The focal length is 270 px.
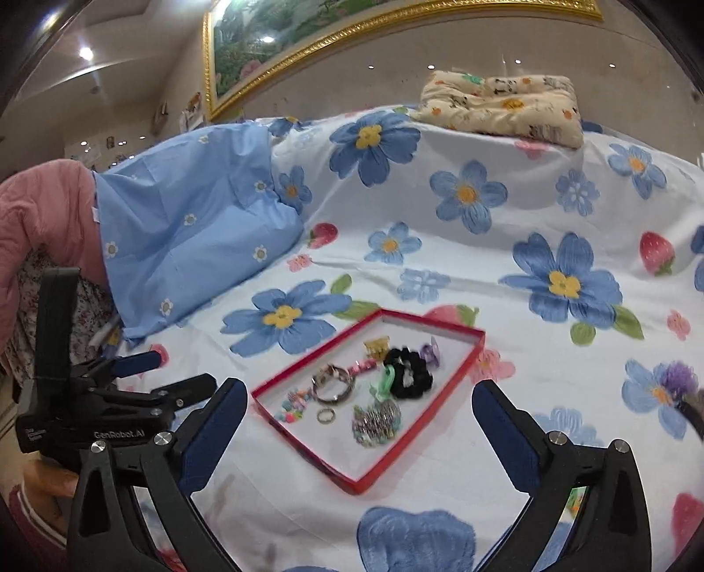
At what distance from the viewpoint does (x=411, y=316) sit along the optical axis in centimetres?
47.0

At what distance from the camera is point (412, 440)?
0.26 meters

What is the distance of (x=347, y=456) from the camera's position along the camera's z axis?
0.848 ft

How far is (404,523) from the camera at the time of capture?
15.7 cm

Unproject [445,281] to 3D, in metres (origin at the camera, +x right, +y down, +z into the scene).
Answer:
(0.180, -0.042, 0.536)

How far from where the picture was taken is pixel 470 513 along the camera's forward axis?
169mm

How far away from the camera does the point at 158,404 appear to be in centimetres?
11.9

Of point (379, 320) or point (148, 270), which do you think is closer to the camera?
point (379, 320)

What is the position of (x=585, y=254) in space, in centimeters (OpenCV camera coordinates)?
(50.2, -10.4, 43.3)

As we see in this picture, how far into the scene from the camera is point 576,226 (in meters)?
0.44

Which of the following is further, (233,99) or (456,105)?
(233,99)

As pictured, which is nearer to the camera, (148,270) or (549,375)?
(549,375)

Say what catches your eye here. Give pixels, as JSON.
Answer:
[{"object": "wall", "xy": [180, 81]}]

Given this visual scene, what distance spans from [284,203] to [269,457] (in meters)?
0.83

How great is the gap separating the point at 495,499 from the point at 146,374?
58.9cm

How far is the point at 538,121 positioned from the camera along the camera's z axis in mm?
406

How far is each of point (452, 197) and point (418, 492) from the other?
57.8 centimetres

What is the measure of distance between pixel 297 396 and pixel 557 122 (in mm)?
748
